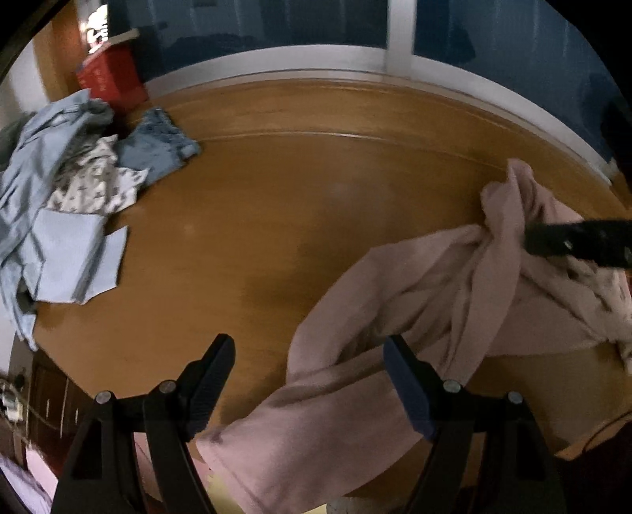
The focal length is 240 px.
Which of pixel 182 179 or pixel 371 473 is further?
pixel 182 179

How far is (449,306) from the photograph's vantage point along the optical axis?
16.6cm

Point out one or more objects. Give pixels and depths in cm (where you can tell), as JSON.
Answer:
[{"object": "wooden table", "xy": [316, 218], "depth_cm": 24.1}, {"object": "red box", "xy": [111, 79]}, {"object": "pale pink garment", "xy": [395, 316], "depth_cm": 16.9}, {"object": "white window ledge", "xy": [277, 59]}]

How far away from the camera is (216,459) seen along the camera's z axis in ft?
0.38

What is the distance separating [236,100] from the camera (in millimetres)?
289

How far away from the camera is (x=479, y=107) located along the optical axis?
0.796ft

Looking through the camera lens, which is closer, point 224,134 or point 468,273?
point 468,273

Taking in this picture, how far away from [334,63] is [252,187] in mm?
285

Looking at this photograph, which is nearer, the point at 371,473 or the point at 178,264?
the point at 371,473

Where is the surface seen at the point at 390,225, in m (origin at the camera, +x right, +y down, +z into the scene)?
(0.077, -0.043, 0.232)

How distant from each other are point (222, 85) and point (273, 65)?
0.366ft

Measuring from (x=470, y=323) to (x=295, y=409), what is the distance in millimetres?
136

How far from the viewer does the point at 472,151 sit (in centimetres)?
28.3

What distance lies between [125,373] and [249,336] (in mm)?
134

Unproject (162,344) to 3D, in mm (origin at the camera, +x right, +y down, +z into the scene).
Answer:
(-133, 67, 176)

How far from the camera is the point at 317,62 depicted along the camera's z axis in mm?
311

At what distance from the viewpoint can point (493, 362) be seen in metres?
0.15

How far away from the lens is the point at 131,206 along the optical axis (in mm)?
275
